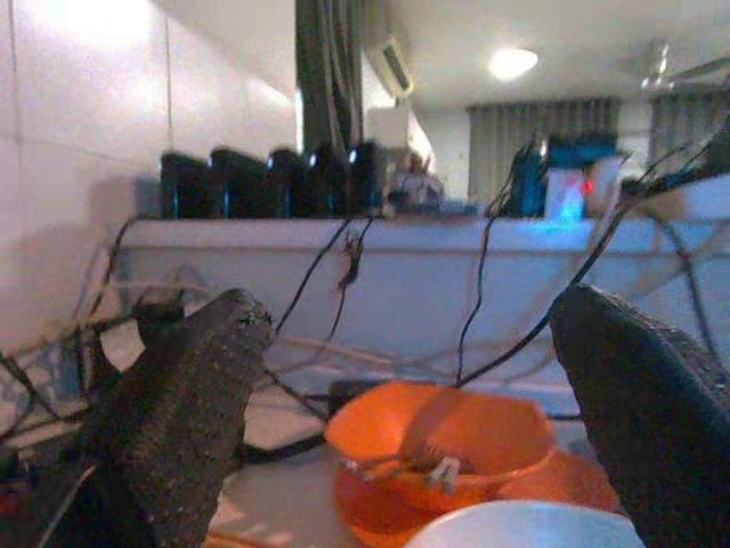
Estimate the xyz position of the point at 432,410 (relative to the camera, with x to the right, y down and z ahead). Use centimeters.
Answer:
(6.6, 13.6, 46.4)

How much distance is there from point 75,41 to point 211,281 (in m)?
0.361

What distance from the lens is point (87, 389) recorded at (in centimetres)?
58.1

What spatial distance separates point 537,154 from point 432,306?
0.761 ft

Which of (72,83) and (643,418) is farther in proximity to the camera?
(72,83)

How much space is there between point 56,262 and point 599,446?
0.666 m

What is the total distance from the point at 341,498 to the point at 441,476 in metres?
0.107

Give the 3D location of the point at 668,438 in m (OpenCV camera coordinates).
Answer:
(0.043, 0.023, 0.065)

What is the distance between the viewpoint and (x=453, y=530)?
25.2cm

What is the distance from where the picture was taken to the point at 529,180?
1.902 ft

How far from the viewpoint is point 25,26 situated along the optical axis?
0.546 metres

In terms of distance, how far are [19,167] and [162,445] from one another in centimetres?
62.9

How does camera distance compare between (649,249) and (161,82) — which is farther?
(161,82)

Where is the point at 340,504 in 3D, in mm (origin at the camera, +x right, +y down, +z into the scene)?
(-21, 180, 362)

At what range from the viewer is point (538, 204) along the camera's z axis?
1.899 feet

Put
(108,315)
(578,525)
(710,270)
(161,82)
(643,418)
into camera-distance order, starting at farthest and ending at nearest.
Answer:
(161,82) → (108,315) → (710,270) → (578,525) → (643,418)

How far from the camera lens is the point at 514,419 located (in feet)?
1.383

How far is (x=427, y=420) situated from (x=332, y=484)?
0.110 m

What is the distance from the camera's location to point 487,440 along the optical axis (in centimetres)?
42.5

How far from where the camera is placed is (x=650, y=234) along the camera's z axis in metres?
0.483

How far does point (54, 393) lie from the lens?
580mm

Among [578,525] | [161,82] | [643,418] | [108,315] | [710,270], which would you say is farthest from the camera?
[161,82]

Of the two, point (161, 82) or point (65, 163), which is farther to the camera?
point (161, 82)
